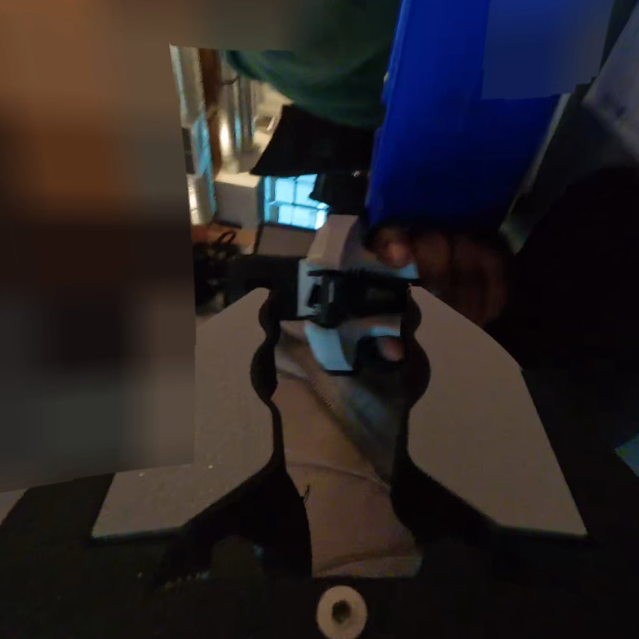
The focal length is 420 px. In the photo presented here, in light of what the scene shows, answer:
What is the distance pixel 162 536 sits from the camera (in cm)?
6.3

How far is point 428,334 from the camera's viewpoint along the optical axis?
0.101 meters

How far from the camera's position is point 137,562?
0.194 feet

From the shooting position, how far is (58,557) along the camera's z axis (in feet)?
0.198

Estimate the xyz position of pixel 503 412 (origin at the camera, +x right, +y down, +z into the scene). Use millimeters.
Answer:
(36, 18, 79)

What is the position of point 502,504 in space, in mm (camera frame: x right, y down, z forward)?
(29, 29, 63)

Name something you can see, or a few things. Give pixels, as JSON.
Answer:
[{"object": "blue panel", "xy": [495, 14]}, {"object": "small window", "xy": [294, 198]}]

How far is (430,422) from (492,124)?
9.72 inches

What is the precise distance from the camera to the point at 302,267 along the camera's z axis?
28.6 cm

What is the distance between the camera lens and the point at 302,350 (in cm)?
31.1

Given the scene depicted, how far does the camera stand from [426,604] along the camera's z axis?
49 mm

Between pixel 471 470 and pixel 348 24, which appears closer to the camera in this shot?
pixel 471 470

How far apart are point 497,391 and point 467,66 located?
227 mm

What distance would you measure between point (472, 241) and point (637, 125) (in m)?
0.088

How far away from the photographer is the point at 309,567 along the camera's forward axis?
8.27 inches

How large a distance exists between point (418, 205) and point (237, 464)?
0.869ft
